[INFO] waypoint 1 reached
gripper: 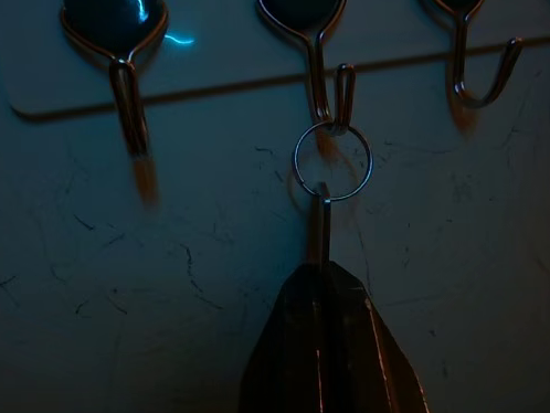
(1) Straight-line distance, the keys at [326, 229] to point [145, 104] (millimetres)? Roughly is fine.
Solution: Close to 55 mm.
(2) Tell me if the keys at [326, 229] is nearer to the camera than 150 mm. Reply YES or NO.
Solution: YES.
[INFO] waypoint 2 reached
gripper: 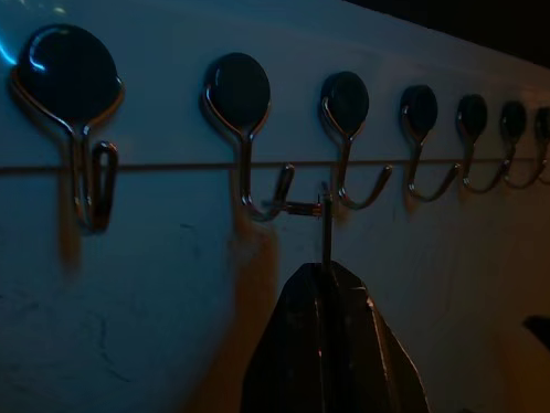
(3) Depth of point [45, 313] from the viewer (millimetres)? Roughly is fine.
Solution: 100 mm or so.
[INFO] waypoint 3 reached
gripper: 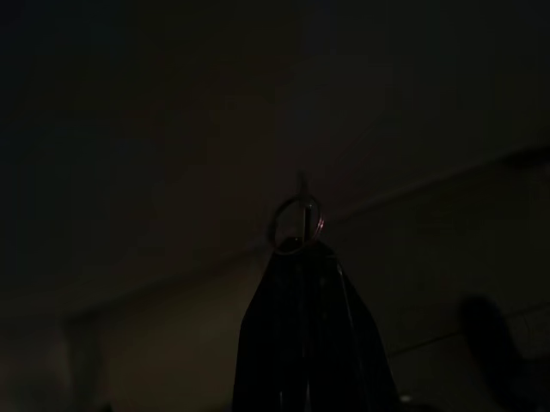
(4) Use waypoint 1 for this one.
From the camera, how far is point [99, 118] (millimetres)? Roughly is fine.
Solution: Somewhere near 102 mm.
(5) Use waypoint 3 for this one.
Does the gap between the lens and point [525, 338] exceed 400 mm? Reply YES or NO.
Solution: YES.
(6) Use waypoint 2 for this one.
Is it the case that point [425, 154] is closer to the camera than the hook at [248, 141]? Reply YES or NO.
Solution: NO.
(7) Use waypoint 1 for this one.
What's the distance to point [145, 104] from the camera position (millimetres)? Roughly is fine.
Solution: Point [145, 104] sits about 104 mm away.
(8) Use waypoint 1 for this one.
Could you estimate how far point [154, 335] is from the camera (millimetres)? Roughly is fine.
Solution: Estimated at 111 mm.
